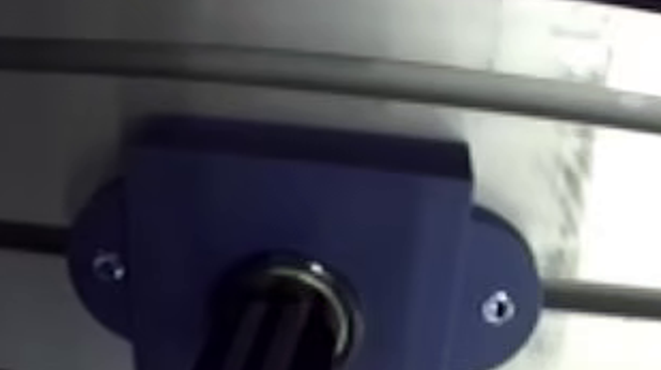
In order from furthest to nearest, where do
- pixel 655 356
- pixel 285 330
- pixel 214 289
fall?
pixel 655 356, pixel 214 289, pixel 285 330

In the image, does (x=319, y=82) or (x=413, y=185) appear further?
(x=319, y=82)

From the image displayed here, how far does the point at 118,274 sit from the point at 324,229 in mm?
60

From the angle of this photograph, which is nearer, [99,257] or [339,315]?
[339,315]

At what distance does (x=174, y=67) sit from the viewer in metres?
0.20

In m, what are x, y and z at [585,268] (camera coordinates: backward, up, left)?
(-0.197, -0.020, -0.063)

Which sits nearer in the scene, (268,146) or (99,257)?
(268,146)

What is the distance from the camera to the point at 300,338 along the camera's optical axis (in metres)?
0.16

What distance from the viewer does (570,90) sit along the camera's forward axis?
18.6 centimetres

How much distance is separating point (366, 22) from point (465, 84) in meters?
0.03

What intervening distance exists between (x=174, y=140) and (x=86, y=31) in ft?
0.13

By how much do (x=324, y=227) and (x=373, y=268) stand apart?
0.01 meters

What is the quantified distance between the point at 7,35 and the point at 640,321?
0.18 m

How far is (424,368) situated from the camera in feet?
0.60

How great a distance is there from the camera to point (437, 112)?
0.615 feet

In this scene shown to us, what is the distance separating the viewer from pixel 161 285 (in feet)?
0.60

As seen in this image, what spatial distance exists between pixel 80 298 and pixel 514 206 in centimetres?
11.2

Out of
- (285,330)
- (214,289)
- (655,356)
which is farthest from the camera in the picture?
(655,356)

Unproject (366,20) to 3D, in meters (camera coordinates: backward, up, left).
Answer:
(-0.182, 0.037, -0.008)

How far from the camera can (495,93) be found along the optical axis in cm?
18.8

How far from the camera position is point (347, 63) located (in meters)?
0.19

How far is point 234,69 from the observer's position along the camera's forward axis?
0.633 feet

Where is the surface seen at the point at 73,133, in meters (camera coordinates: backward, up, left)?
(-0.200, 0.014, 0.065)
